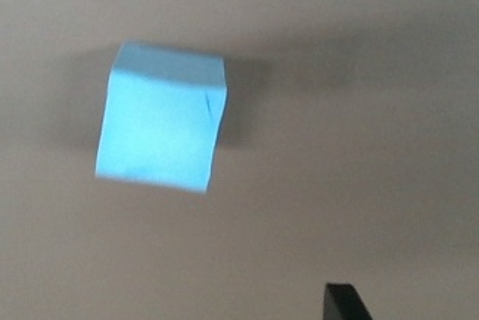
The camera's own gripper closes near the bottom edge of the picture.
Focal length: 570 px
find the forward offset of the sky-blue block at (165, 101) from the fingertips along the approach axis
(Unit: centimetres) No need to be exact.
14 centimeters
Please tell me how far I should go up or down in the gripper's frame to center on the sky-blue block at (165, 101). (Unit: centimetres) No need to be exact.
up by 5 centimeters
